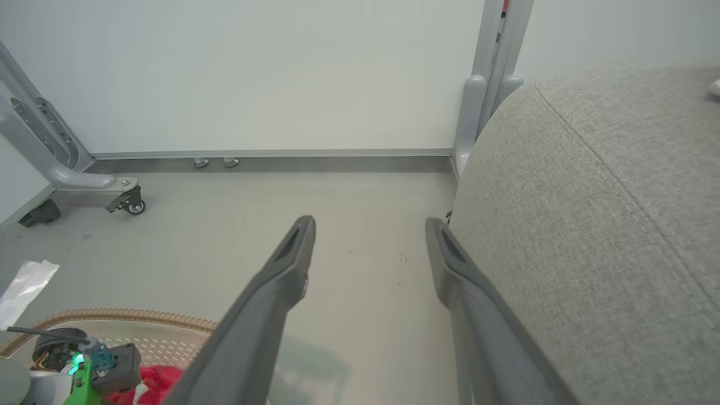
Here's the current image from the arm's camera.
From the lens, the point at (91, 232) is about 0.58 m away.
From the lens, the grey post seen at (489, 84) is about 0.50 m away.
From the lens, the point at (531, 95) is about 0.24 m away.
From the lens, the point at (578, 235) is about 0.14 m away.
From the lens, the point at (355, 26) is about 0.45 m away.
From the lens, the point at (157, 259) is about 0.51 m away.
